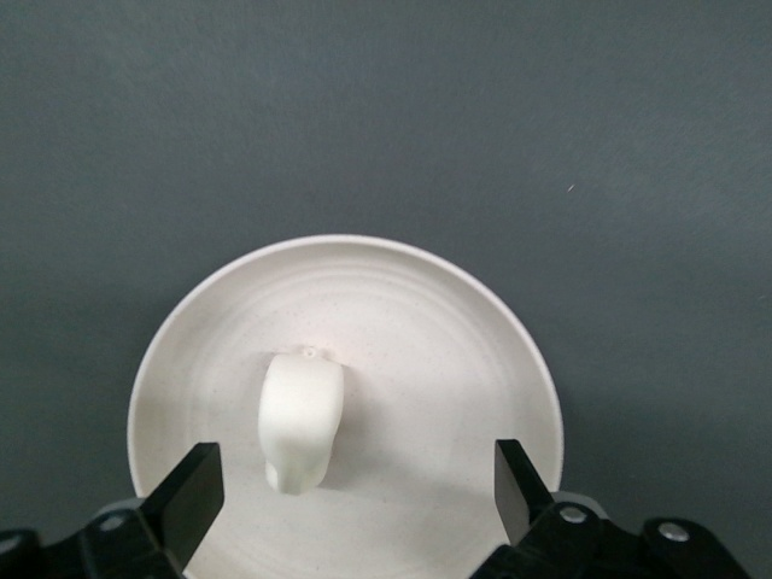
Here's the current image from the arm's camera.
1. Next, the distance between the round cream plate seen at (434,350) and the small off-white bun seen at (303,417).
68 mm
2. Give me a length estimate for the small off-white bun seen at (303,417).
66 mm
3. Find the true width of the small off-white bun seen at (303,417).
36 mm
4. Looking at this photo, what's the depth of the round cream plate seen at (434,350)?
224 mm
5. What's the distance from my viewpoint to the small off-white bun seen at (303,417)?
206 mm
